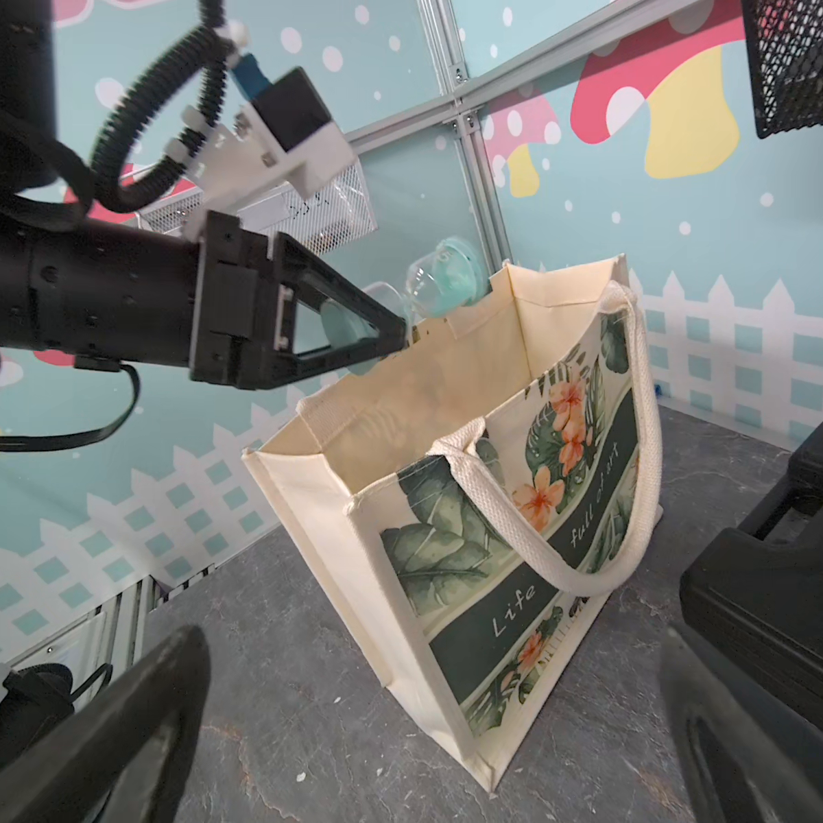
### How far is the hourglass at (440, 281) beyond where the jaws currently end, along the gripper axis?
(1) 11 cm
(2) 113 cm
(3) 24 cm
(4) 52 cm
3

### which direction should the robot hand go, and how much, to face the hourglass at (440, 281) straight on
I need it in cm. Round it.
Right: 0 cm, up: 2 cm

